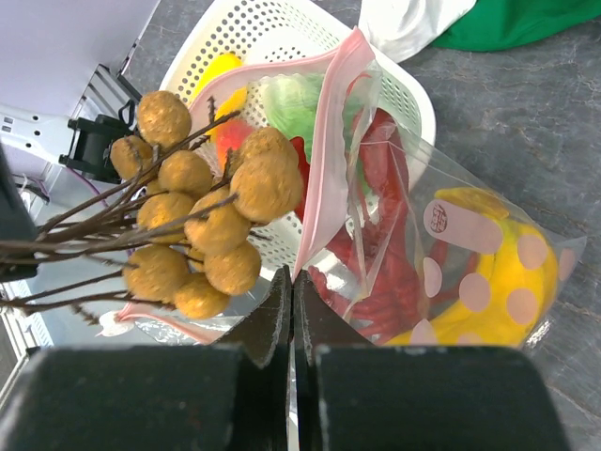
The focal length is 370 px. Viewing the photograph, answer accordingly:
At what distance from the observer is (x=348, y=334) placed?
8.3 cm

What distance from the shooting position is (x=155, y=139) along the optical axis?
6.27 inches

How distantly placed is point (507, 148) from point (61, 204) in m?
0.802

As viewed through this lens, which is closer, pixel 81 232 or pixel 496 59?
pixel 81 232

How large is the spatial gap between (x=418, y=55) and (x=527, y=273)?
267 mm

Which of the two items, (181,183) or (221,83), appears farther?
(221,83)

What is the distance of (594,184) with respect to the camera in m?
0.319

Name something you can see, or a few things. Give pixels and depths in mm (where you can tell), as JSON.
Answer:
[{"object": "fruits", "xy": [214, 214], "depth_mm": 140}, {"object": "red lobster", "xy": [385, 235]}, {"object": "yellow food", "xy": [493, 301]}]

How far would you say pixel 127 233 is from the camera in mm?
144

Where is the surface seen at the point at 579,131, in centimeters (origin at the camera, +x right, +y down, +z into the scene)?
(25.4, -8.6, 32.9)

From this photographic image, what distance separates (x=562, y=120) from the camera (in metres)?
0.336

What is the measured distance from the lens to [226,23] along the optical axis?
1.566ft

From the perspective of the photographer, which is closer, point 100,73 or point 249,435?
point 249,435

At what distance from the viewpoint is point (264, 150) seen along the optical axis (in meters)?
0.156

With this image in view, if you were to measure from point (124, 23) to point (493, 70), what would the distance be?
0.687m

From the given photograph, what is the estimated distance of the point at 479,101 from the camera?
0.373 meters

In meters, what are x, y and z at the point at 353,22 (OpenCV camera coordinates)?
(0.069, -0.256, 0.457)

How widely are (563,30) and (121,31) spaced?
2.429ft
